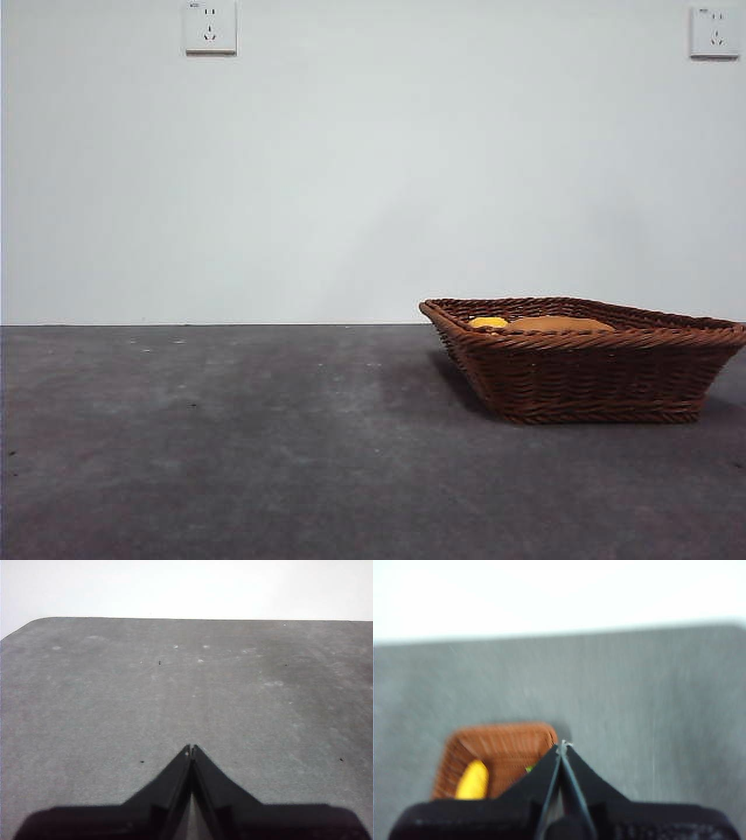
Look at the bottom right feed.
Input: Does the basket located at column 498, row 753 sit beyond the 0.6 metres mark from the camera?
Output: No.
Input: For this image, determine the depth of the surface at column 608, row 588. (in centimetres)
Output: I'd estimate 57.9 centimetres.
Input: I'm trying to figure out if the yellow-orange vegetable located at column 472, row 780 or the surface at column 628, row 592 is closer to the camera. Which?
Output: The yellow-orange vegetable located at column 472, row 780 is closer.
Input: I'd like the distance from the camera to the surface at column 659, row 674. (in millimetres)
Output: That's 572 millimetres.
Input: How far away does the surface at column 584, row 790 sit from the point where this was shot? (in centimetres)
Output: Close to 8.4 centimetres.
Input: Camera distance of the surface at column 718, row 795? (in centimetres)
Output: Approximately 42.2 centimetres.
